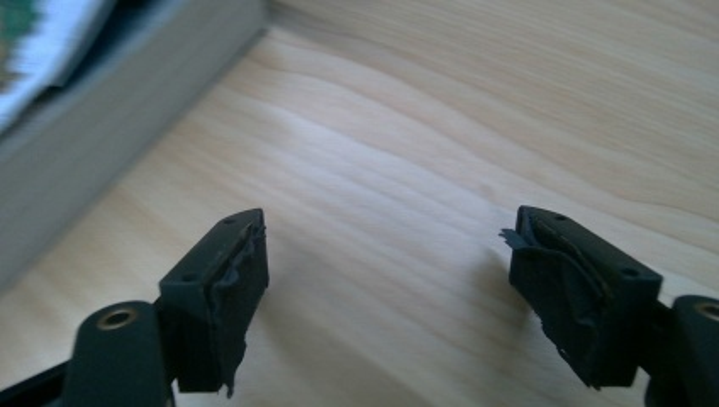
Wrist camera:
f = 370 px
The spot at pixel <479, 139> is how far from the spot at pixel <363, 290>? Answer in m.
Answer:
0.067
Report the depth value at the spot at pixel <424, 334>. Answer in m.
Answer:
0.101
Pick the nearer of the spot at pixel <321, 278> and the spot at pixel <479, 139>.
Answer:
spot at pixel <321, 278>
So how far away from us is the spot at pixel <363, 290> in this picture? Answer in m.
Answer:
0.108
Tell me the distance between the camera and the spot at pixel <543, 153>. Answer in m.
Answer:
0.127
I'd like the distance from the camera to the spot at pixel <607, 151>. Answer in m.
Answer:
0.125
